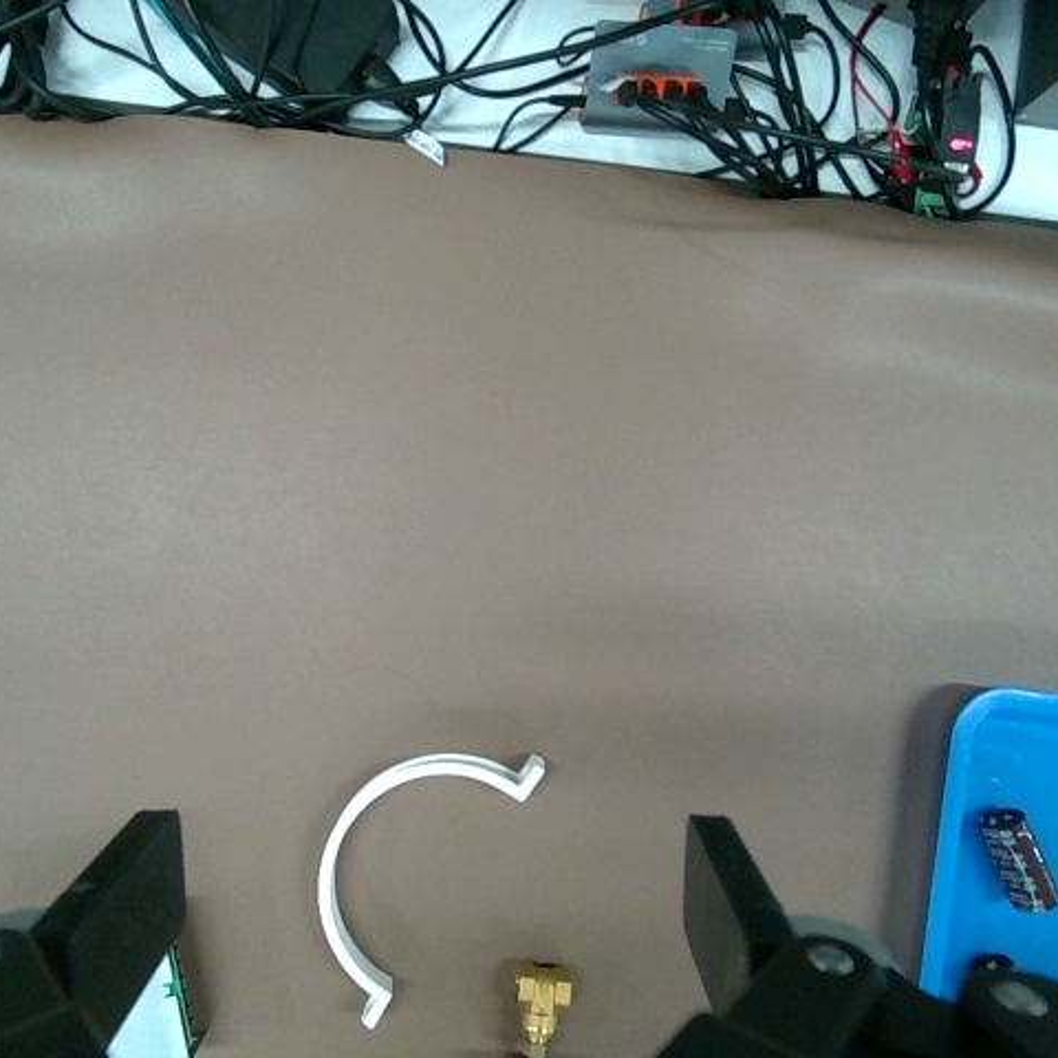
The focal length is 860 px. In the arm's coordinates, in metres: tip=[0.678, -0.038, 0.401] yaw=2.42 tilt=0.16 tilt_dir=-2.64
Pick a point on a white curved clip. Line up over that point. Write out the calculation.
White curved clip: at (439, 765)
Where the gripper would land: (440, 671)
Gap right in the image ≈ -0.002 m
Gap up in the image ≈ -0.059 m
Image right, in the arm's axes = (cos(yaw), sin(yaw)) = (cos(2.42), sin(2.42)) = (-0.751, 0.661)
Image up, in the arm's axes = (-sin(yaw), cos(yaw)) = (-0.661, -0.751)
Move = gap right · image right + gap up · image up = -0.002 · (-0.751, 0.661) + (-0.059) · (-0.661, -0.751) = (0.041, 0.043) m
New position = tip + move = (0.678, -0.038) + (0.041, 0.043) = (0.719, 0.005) m
Distance to move = √(0.041² + 0.043²) = 0.059 m
Lined up before moving (within 0.02 m)? 0.059 ≥ 0.02, so no
